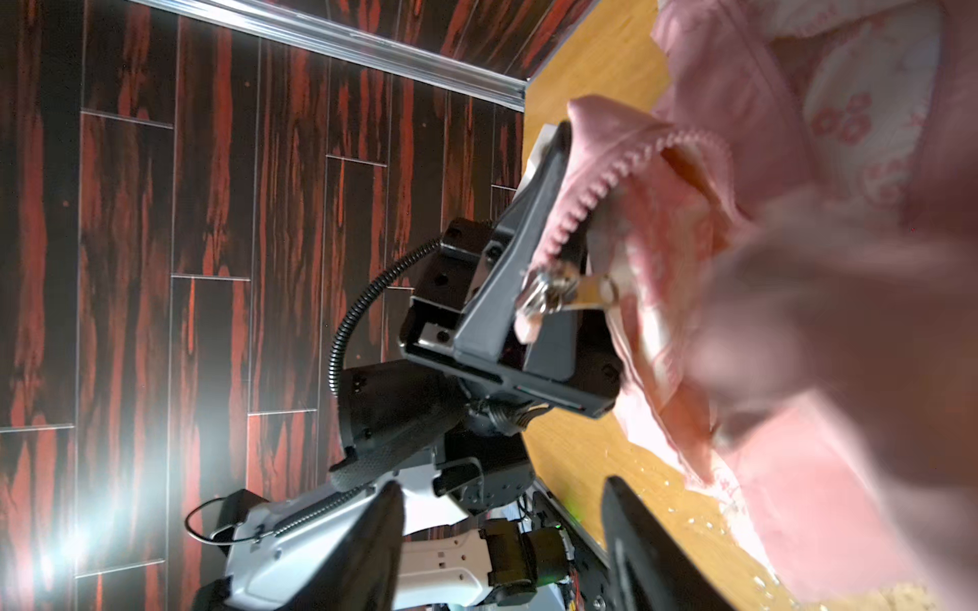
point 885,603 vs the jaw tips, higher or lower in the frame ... Lower.
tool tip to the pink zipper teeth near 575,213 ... 75 mm.
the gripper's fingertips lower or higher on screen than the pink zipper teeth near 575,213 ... Lower.
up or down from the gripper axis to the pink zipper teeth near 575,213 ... Up.
